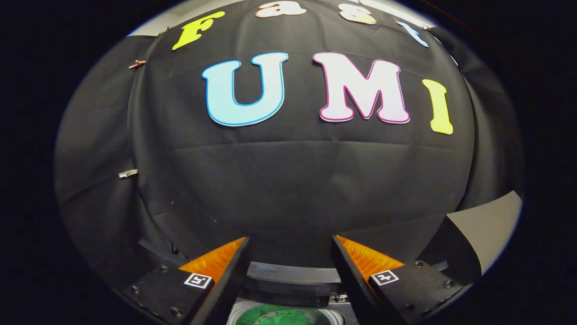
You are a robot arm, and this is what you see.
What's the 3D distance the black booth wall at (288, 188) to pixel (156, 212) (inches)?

27.3 inches

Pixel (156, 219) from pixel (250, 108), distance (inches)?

30.1 inches

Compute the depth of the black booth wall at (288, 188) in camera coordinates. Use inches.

21.3 inches

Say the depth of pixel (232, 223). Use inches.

22.7 inches

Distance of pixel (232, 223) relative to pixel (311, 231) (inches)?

12.3 inches

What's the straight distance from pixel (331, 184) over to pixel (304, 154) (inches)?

5.8 inches

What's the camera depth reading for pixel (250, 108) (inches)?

19.5 inches

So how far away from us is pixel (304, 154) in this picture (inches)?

20.4 inches

